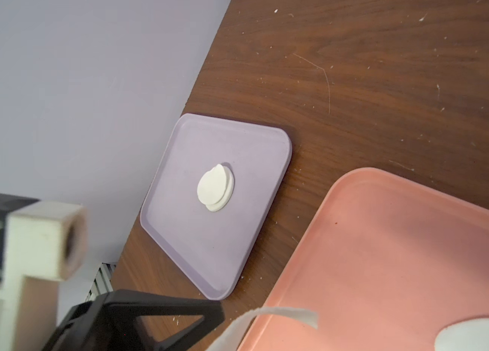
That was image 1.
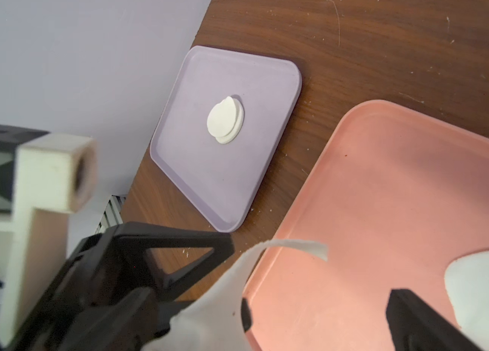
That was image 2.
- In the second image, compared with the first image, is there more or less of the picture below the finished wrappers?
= more
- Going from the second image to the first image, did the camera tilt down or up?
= up
